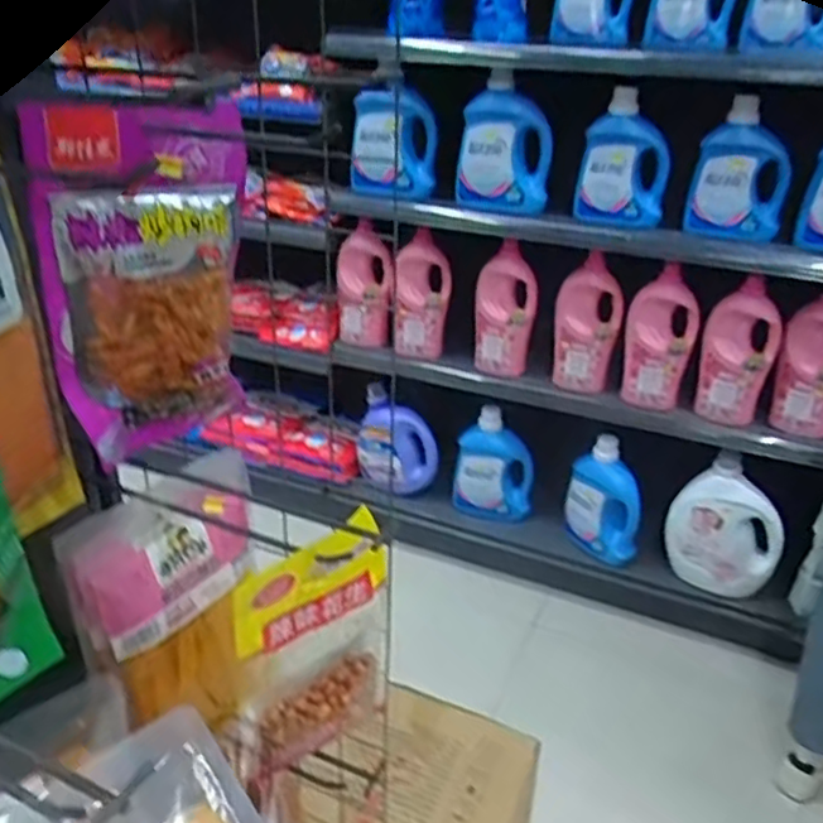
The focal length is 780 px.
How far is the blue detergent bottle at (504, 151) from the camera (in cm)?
169.0
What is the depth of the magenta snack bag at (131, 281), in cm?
56.6
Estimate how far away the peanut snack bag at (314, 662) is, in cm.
61.6
